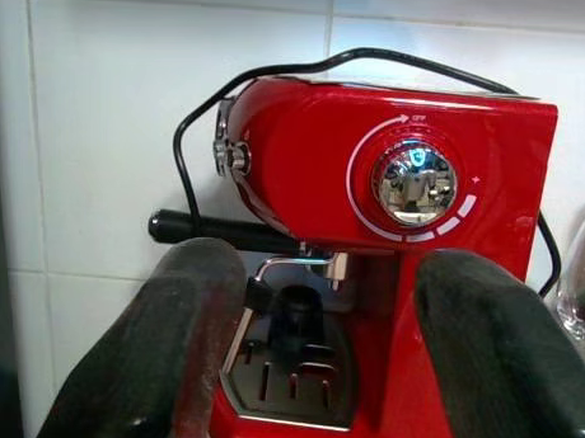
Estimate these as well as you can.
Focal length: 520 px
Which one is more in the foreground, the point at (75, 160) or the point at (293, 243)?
The point at (293, 243).
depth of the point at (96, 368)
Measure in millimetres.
Approximately 62 mm.
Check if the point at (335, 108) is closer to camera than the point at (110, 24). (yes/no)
Yes.
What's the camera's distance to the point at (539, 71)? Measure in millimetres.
Approximately 499 mm.
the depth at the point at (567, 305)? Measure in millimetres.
Approximately 461 mm.
